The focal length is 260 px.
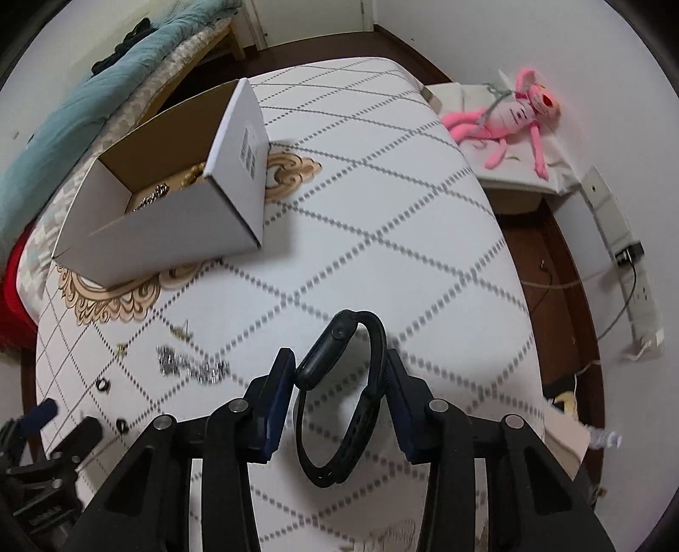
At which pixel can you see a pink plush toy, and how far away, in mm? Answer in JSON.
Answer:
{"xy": [509, 114], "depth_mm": 428}

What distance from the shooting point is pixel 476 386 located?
0.395 ft

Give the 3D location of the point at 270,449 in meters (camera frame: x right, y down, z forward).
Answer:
(-0.018, 0.044, 0.060)

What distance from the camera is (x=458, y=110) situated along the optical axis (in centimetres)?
53.8

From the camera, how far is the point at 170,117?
0.490 feet

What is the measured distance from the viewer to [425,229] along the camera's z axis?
0.508 feet

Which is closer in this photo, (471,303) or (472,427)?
(472,427)

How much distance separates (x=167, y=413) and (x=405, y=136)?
0.275 m

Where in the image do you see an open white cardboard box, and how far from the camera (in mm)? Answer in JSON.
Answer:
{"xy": [169, 221], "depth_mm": 119}

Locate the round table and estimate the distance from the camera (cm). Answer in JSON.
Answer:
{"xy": [382, 212], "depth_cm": 16.3}

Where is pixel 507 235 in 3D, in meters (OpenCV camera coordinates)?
(0.466, -0.148, 0.601)

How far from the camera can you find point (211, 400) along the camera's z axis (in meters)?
0.134

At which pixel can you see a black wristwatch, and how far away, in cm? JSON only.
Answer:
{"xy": [339, 382], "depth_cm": 13.1}

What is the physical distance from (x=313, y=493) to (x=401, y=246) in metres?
0.152

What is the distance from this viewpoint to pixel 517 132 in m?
0.466

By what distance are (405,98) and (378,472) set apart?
1.010ft

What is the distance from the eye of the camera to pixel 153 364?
0.476ft

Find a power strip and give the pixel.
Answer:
(615, 237)

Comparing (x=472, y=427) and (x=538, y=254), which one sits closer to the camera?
(x=472, y=427)

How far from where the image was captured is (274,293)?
0.152 meters

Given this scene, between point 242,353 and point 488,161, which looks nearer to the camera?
point 242,353

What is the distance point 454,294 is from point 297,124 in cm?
19.9
